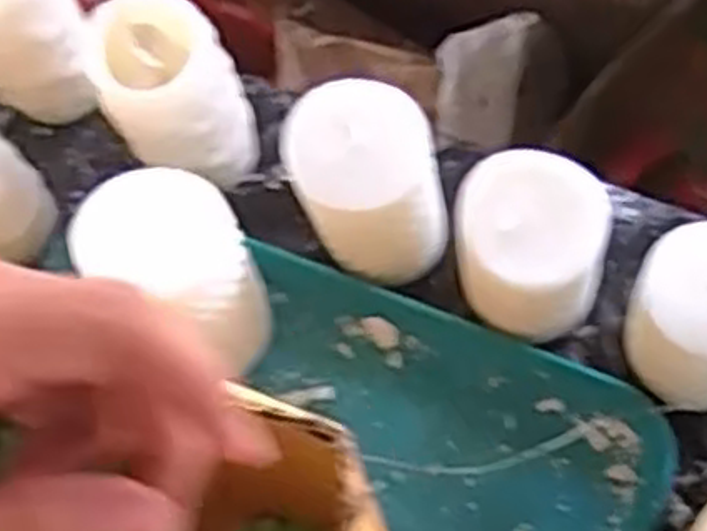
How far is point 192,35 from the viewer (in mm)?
555

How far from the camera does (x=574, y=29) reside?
1.251 meters

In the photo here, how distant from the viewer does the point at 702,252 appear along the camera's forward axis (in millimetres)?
492

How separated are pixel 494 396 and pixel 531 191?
120 mm

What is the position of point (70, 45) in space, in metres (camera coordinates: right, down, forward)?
(-0.140, -0.110, 0.605)

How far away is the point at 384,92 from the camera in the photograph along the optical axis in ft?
1.774

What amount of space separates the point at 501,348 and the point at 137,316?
33.7cm

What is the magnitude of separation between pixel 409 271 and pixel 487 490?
0.126 meters

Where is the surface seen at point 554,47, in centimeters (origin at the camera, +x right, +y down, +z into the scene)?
(23.2, -24.8, 127.4)

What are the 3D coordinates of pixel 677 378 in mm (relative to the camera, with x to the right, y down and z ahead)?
(165, 57, 544)

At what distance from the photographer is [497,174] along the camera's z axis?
1.679 feet

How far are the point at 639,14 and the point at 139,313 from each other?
104.3cm

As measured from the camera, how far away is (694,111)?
1.351 m

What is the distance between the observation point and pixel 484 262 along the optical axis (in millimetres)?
514

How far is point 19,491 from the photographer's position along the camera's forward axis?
270 millimetres

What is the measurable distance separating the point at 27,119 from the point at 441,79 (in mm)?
594

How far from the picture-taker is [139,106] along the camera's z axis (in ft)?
1.797
